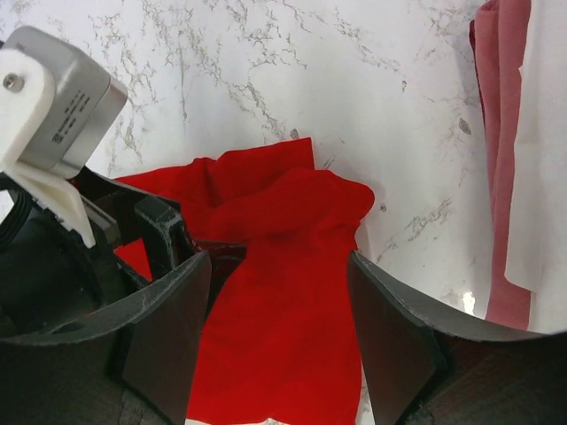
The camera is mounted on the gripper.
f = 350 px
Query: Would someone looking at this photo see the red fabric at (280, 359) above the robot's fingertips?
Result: Nope
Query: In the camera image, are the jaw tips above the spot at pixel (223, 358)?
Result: Yep
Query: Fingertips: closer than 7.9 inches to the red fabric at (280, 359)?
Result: Yep
